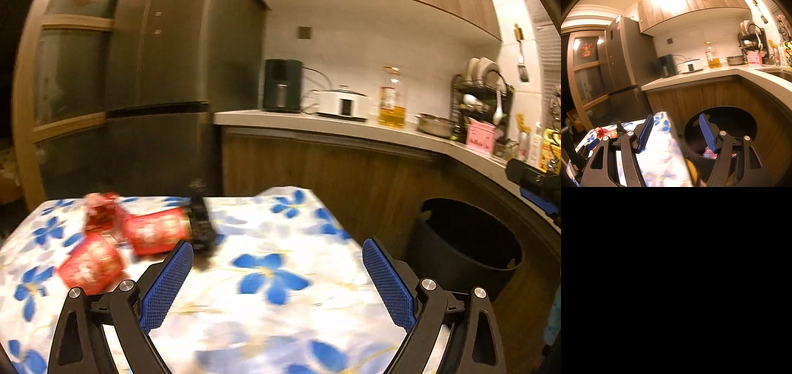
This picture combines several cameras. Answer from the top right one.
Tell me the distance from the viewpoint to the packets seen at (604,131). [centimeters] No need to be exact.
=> 34 cm
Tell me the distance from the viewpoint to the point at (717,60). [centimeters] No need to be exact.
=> 92 cm
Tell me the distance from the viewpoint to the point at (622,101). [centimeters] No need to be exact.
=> 99 cm
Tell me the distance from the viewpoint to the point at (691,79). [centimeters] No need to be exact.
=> 76 cm
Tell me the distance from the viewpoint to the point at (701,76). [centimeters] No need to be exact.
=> 72 cm
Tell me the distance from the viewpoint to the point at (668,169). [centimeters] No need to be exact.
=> 18 cm
